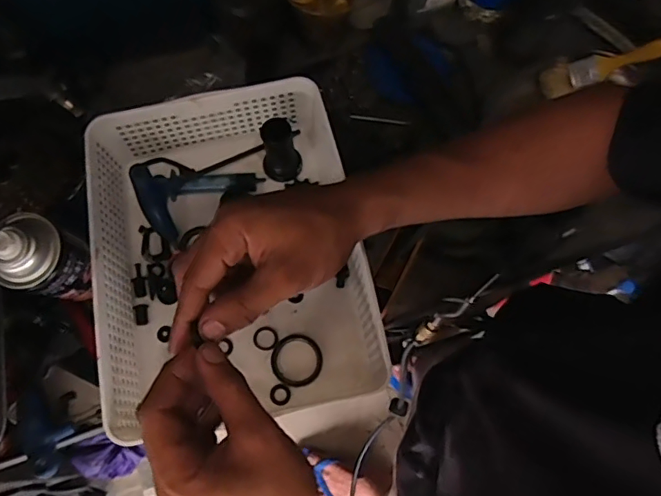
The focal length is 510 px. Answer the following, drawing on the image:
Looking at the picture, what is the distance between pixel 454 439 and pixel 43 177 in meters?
0.44

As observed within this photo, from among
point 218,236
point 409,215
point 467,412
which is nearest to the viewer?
point 218,236

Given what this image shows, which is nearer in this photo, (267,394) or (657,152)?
(657,152)

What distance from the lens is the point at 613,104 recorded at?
36.1 cm

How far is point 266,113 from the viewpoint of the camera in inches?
22.25

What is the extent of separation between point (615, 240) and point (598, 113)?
280 mm

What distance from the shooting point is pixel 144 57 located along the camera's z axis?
64.9cm

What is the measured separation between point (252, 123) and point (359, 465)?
97.8cm

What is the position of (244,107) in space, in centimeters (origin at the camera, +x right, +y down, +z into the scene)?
(-9.4, -15.2, 54.9)

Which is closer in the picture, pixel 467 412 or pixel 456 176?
pixel 456 176

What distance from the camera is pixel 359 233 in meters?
0.32

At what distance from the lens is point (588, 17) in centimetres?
69.2

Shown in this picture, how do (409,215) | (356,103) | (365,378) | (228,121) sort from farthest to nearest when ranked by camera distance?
(356,103)
(228,121)
(365,378)
(409,215)

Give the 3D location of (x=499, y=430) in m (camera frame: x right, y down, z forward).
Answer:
(0.118, 0.128, 0.367)

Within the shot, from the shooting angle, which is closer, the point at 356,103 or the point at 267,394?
the point at 267,394

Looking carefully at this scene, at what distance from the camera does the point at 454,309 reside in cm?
56.6

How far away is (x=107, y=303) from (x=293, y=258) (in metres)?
0.25

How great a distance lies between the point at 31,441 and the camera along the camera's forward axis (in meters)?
0.47

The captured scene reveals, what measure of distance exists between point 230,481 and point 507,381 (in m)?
0.22

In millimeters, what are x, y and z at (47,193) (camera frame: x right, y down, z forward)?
(-272, -52, 477)

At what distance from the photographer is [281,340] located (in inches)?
20.27

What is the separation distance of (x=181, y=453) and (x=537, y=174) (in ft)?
0.99

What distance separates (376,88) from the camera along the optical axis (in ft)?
2.12
